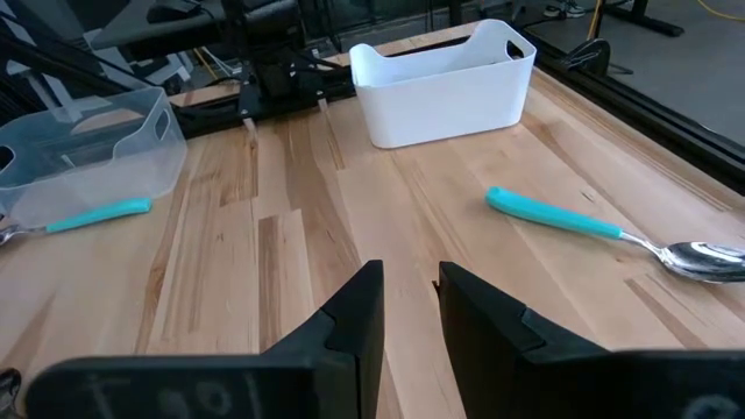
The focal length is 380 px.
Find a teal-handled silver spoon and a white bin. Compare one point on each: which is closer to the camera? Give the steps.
Teal-handled silver spoon: pixel (707, 262), depth ≈ 25.6 cm
White bin: pixel (438, 93), depth ≈ 39.5 cm
Comparison: 25.6 < 39.5
Closer: teal-handled silver spoon
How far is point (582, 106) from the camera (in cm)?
44.5
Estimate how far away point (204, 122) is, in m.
0.532
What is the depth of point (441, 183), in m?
0.382
